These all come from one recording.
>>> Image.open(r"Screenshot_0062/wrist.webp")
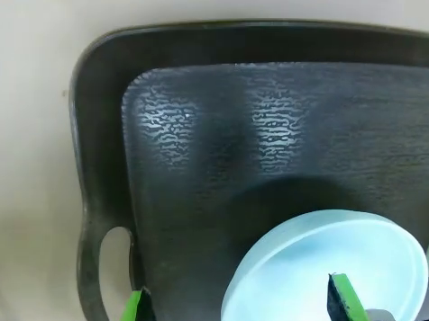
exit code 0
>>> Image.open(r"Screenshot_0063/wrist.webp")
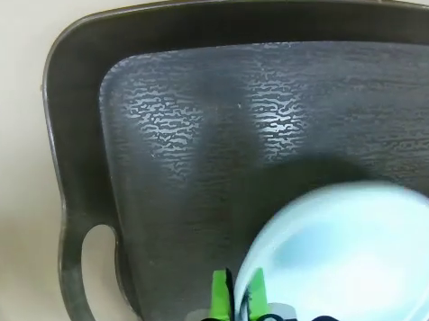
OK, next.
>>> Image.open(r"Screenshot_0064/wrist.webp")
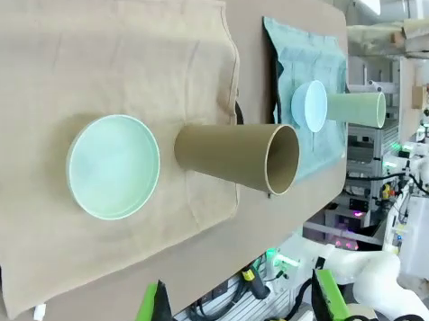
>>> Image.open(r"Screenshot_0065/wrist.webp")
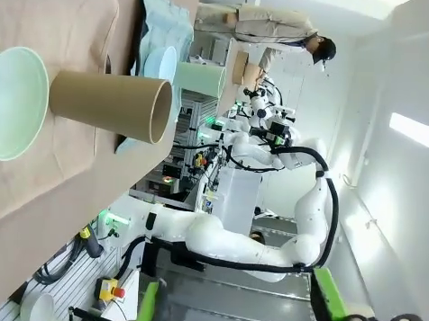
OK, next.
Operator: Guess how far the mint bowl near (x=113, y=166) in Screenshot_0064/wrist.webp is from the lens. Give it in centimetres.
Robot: 37
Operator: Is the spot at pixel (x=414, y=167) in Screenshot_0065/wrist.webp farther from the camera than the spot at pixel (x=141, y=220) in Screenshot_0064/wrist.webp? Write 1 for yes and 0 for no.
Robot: 1
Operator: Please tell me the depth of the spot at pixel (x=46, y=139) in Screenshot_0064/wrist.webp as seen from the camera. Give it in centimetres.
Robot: 32
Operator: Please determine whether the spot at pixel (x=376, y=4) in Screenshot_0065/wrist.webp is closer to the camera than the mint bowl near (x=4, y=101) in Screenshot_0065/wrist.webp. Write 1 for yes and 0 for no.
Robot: 0
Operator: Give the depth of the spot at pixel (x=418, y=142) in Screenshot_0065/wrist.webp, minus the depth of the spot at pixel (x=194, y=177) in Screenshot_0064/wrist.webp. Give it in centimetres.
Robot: 219
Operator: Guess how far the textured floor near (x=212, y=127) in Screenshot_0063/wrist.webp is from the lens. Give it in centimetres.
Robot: 15
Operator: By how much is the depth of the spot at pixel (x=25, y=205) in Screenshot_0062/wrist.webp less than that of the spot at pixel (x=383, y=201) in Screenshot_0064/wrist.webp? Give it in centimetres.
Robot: 220
